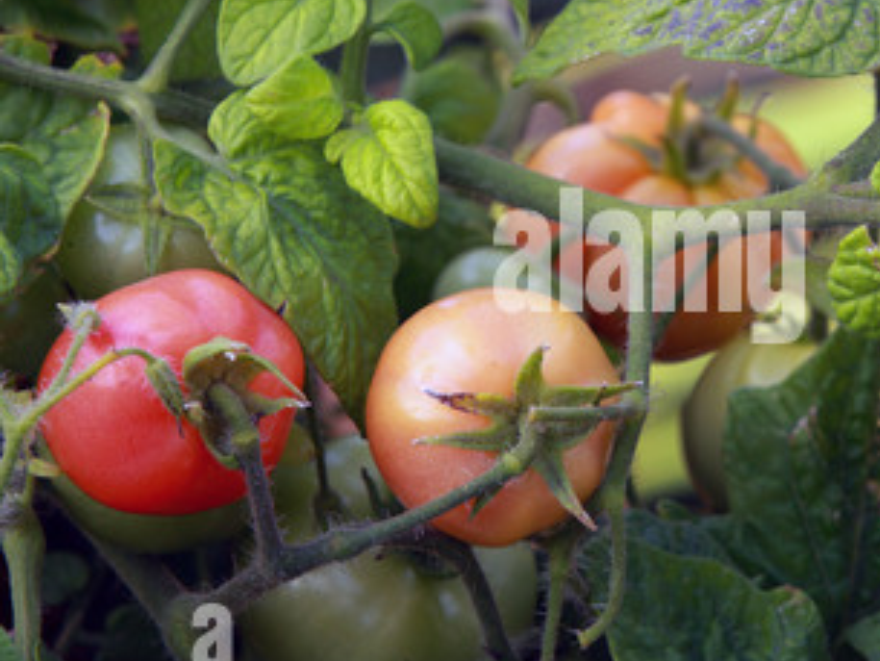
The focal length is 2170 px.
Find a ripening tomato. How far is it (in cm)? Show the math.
Position in the image: (662, 180)
Endpoints: (595, 105), (734, 336)
Size in pixels = √((734 − 595)² + (336 − 105)²) = 270 px
Physical size ≈ 7.3 cm
Depth = focal length × physical size / size in pixels = 2170 × 7.3 / 270 = 58.7 cm
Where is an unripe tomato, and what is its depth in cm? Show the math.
Position in the image: (373, 604)
Endpoints: (301, 575), (517, 633)
Size in pixels = √((517 − 301)² + (633 − 575)²) = 224 px
Physical size ≈ 5.4 cm
Depth = focal length × physical size / size in pixels = 2170 × 5.4 / 224 = 52.3 cm
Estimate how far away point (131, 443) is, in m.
0.450
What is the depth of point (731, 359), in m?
0.594
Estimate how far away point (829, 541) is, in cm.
56.5
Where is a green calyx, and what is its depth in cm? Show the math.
Position in the image: (535, 425)
Endpoints: (419, 440), (618, 417)
Size in pixels = √((618 − 419)² + (440 − 417)²) = 200 px
Physical size ≈ 4.1 cm
Depth = focal length × physical size / size in pixels = 2170 × 4.1 / 200 = 44.5 cm
